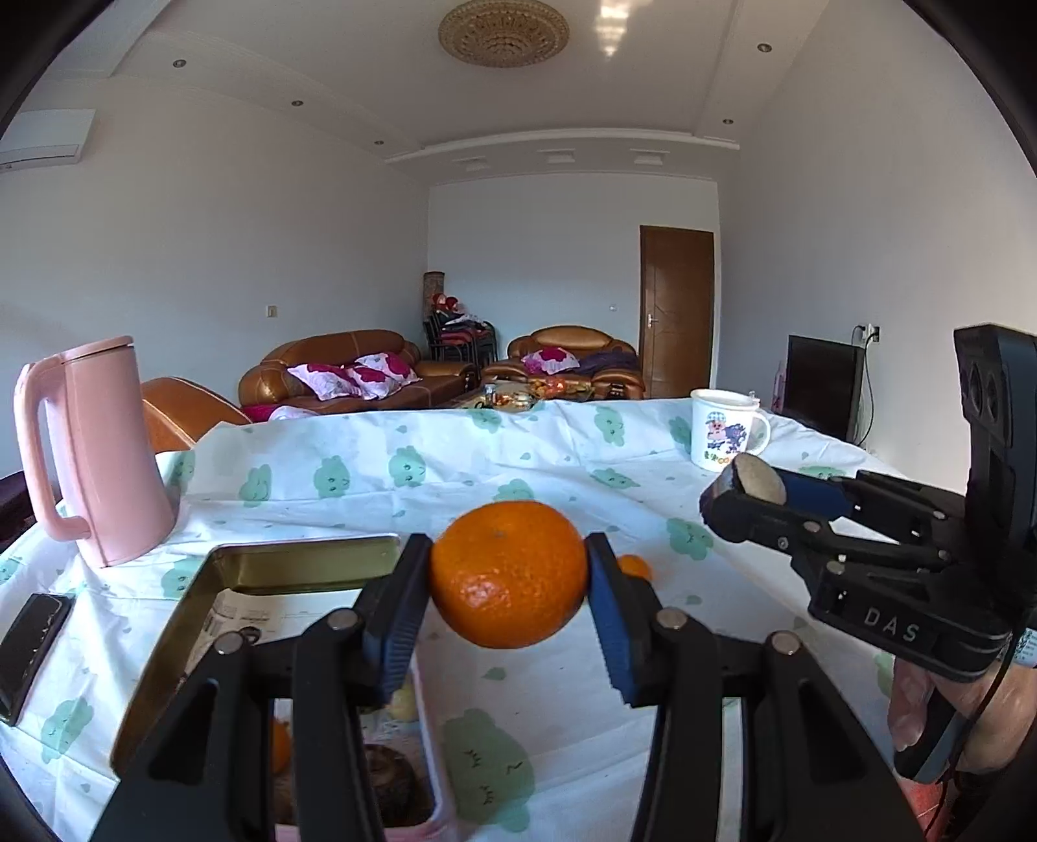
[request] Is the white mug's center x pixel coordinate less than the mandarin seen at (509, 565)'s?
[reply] no
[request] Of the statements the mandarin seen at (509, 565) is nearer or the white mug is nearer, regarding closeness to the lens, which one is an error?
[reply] the white mug is nearer
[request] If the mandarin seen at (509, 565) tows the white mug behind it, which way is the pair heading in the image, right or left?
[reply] left
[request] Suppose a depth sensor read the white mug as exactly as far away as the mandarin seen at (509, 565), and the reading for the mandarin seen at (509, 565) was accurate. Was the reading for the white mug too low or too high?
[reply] too low
